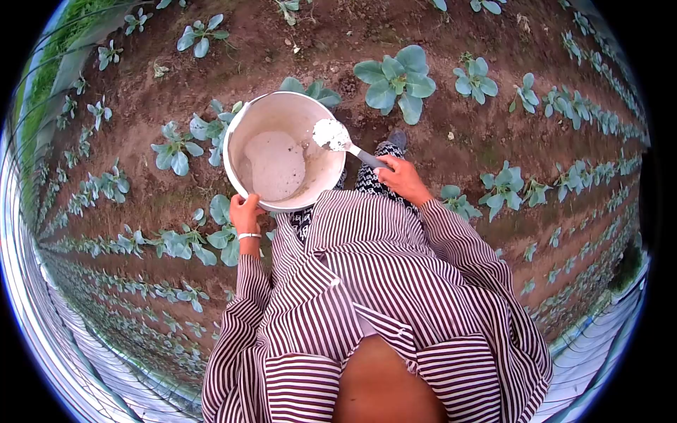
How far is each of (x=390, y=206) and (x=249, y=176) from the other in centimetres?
55.1

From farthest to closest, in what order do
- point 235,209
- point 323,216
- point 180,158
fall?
point 180,158 → point 235,209 → point 323,216

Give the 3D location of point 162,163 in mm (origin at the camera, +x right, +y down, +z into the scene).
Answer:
(-1001, -234, 1025)

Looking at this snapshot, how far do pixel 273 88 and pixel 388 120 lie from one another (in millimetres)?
630

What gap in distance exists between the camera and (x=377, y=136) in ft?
3.684

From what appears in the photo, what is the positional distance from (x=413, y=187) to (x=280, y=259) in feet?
0.985

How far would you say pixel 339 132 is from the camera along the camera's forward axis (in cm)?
50.7

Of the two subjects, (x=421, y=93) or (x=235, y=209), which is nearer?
(x=235, y=209)

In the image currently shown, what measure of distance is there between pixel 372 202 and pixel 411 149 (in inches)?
32.62

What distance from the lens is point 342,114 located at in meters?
1.063

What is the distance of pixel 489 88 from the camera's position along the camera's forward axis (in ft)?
2.437

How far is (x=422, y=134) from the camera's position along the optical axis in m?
1.100

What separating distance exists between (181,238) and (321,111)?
50.18 inches

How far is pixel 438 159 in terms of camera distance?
44.21 inches

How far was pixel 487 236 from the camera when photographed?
1271mm

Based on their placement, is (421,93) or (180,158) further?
(180,158)

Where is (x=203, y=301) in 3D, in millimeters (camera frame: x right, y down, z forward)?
(-1198, 980, 1701)

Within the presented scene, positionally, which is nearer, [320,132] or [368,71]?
[320,132]

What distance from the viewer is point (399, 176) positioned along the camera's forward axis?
0.421 meters

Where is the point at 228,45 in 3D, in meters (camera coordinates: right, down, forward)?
(-0.552, -0.883, 0.892)

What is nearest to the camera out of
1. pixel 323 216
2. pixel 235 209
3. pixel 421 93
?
pixel 323 216

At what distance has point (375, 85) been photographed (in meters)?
0.846

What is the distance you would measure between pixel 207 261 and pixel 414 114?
5.151ft
